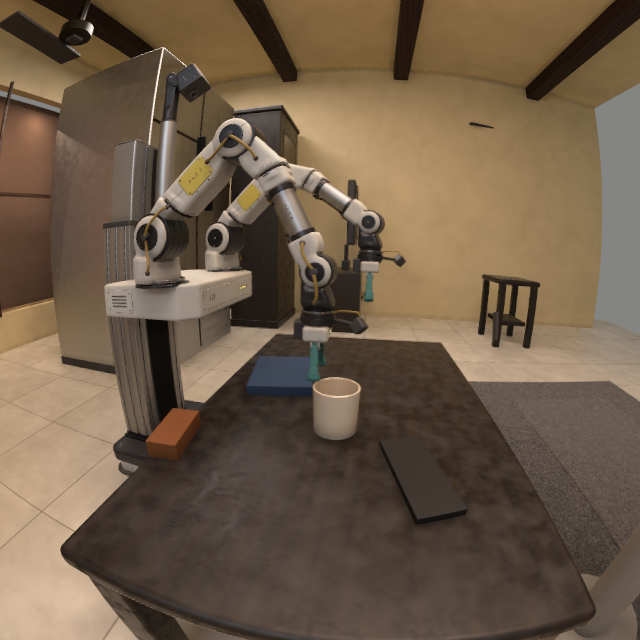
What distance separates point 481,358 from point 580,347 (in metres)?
1.421

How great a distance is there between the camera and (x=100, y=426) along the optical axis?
4.359 ft

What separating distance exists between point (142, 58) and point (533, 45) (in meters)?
3.608

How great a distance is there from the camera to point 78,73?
2.340 meters

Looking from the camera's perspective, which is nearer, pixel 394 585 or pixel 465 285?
pixel 394 585

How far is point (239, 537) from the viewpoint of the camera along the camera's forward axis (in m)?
0.357

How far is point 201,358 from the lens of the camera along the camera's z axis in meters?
2.378

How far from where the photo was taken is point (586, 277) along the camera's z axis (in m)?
3.450

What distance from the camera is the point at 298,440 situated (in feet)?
1.962

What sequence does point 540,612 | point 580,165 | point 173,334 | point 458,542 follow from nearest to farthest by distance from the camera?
1. point 540,612
2. point 458,542
3. point 173,334
4. point 580,165

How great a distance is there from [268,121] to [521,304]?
11.903 feet

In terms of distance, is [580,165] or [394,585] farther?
[580,165]

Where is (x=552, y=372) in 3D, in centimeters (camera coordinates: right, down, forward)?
(179.1, 40.4, 211.0)

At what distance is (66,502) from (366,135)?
13.812ft

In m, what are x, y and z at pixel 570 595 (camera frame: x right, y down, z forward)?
(0.292, 0.321, 0.211)

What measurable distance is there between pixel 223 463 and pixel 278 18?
365.5 cm

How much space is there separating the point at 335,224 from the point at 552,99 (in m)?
3.554

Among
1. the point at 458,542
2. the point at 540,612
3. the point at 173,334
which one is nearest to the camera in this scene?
the point at 540,612

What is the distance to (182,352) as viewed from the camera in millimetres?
2232

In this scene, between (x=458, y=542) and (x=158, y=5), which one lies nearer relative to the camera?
(x=458, y=542)

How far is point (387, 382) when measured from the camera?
0.875 m

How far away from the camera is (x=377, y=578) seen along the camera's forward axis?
0.298 meters

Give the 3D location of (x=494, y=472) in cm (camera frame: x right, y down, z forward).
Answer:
(29.9, 26.2, 47.5)
